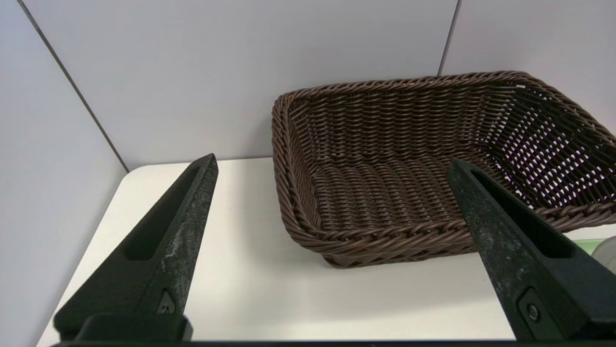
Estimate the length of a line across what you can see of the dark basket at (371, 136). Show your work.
Real size: about 19.1 cm
Edge pixels: (437, 76), (454, 254)
Size in pixels = sqrt((454 - 437)^2 + (254 - 76)^2) = 179 px
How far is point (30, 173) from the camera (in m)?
0.279
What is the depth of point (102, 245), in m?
0.339
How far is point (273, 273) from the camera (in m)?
0.306
